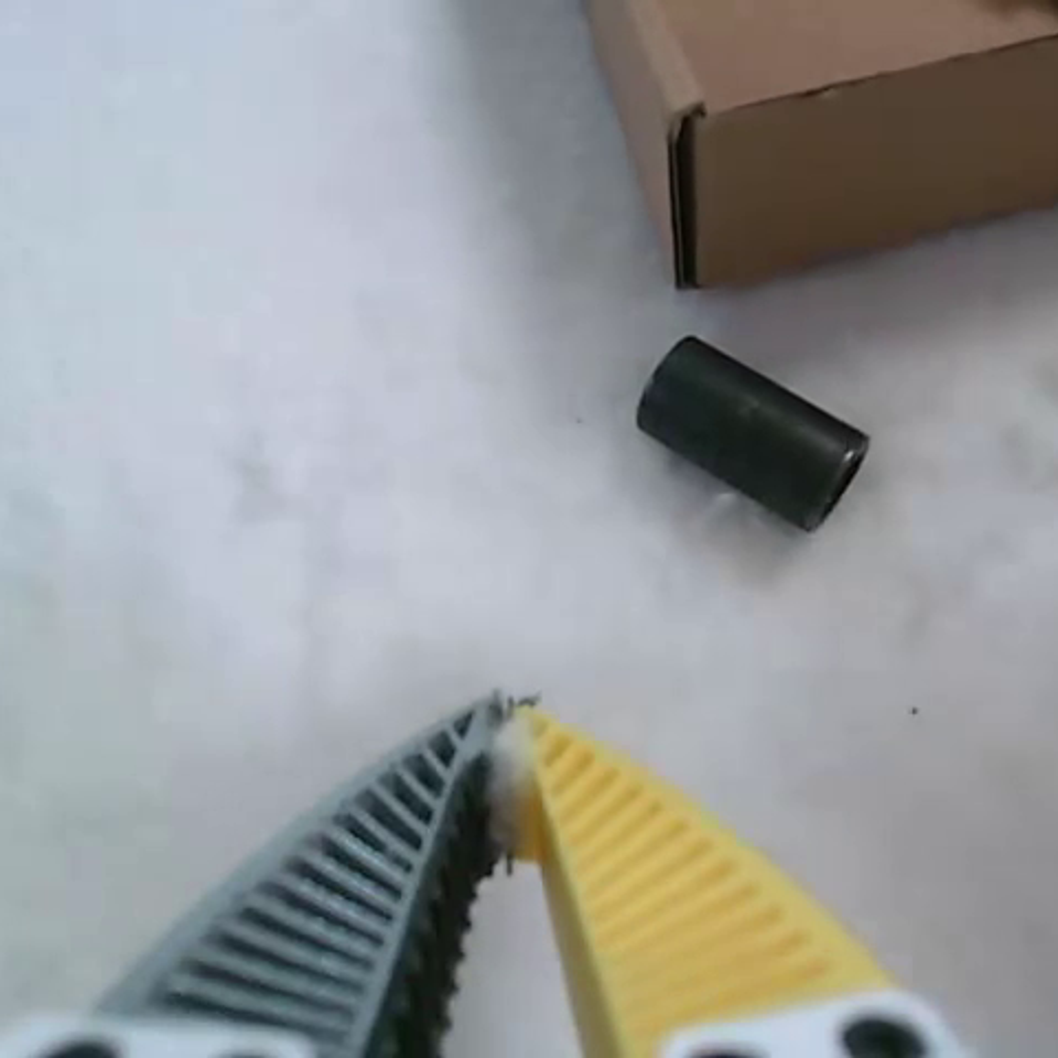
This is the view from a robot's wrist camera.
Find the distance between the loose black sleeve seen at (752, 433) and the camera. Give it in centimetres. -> 16.4
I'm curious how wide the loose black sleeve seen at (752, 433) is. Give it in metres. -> 0.019
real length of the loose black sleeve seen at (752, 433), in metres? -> 0.038
